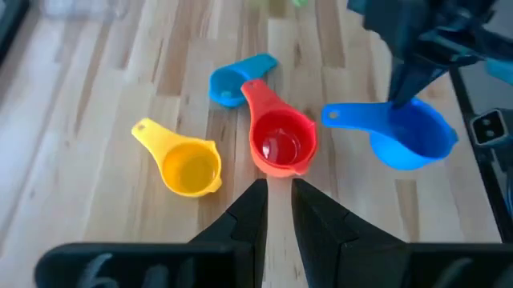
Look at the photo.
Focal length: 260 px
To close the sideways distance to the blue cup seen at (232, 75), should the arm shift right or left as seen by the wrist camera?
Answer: Left.
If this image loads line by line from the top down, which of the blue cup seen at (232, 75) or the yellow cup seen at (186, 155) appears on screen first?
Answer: The blue cup.
